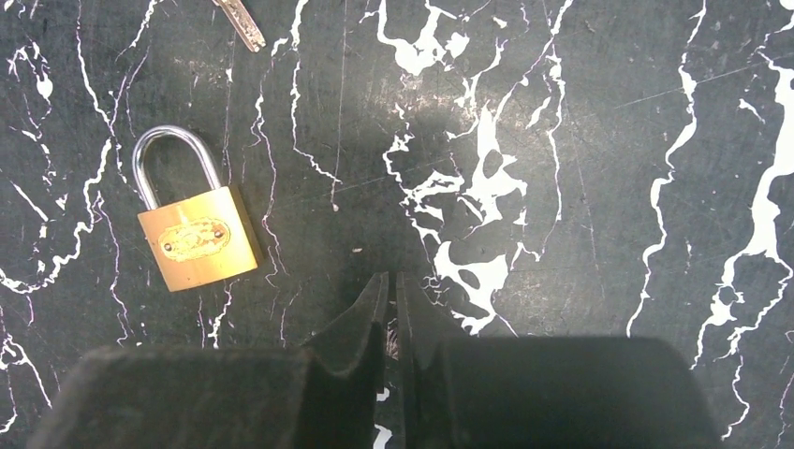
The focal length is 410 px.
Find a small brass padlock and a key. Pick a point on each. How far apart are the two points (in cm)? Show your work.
Small brass padlock: pixel (197, 229), depth: about 14.1 cm
Key: pixel (241, 22), depth: about 13.6 cm
Difference in the image plane: about 7.2 cm
Depth difference = 14.1 - 13.6 = 0.5 cm
Straight-line distance = sqrt(difference in the image plane^2 + depth difference^2) = sqrt(7.2^2 + 0.5^2) = 7.2 cm
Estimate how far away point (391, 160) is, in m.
0.144
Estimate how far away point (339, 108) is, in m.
0.141
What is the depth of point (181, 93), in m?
0.143
